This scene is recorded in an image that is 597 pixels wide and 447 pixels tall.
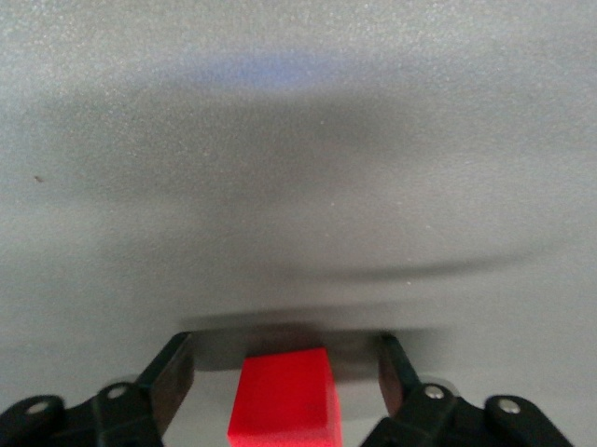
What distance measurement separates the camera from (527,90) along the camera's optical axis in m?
0.106

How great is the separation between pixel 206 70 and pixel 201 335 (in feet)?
0.325

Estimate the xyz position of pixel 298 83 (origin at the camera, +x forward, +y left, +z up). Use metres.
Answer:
(0.106, 0.001, 0.042)

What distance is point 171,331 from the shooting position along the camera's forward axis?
143mm

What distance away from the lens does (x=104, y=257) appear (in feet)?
0.429

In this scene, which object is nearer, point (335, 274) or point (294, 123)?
point (294, 123)

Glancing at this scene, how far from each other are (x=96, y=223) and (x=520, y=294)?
15.6cm

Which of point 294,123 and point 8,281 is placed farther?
point 8,281

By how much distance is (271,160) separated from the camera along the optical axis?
116 mm

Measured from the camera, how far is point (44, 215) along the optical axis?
0.409ft

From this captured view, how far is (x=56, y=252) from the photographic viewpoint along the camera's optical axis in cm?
13.0

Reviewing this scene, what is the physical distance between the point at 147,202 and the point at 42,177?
35 mm

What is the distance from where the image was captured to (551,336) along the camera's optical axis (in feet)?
0.464

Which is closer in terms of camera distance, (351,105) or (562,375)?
(351,105)

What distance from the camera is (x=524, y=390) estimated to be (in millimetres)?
153

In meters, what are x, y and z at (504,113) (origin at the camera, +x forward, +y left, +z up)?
(0.109, -0.062, 0.034)

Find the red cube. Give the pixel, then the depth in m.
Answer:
(284, 395), 0.129 m

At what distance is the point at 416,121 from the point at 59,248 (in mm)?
131
